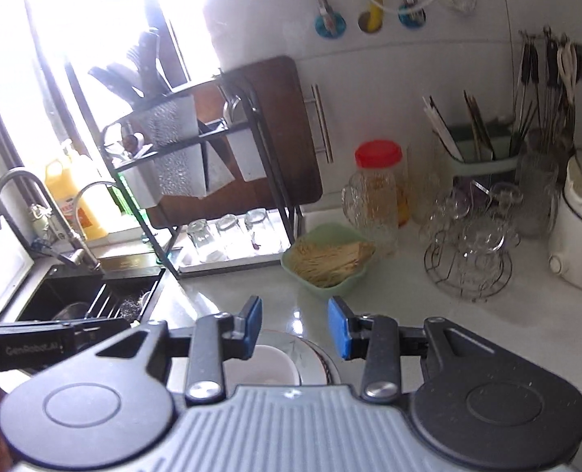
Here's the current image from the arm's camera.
depth reading for the spot at <75, 330> (cm)	13.9
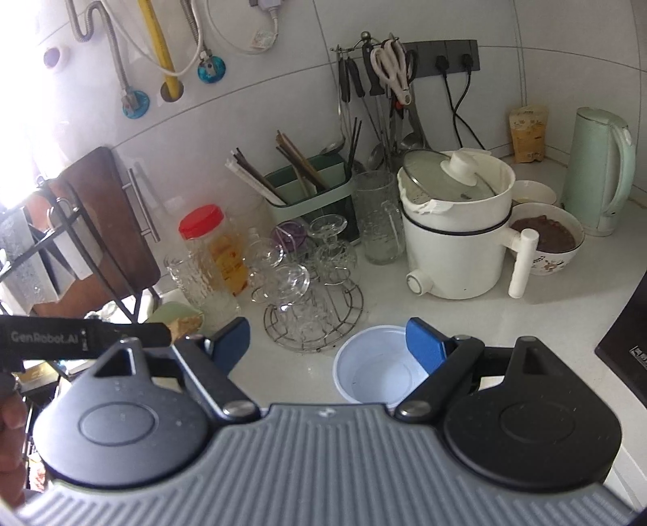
depth reading for the spot at <110, 175> (cm)	44.5
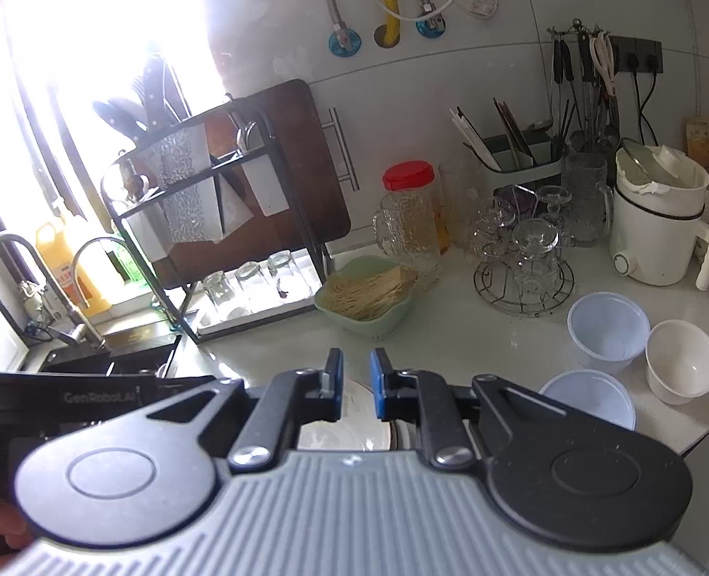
depth reading for the spot at <168, 447> (cm)	5.4
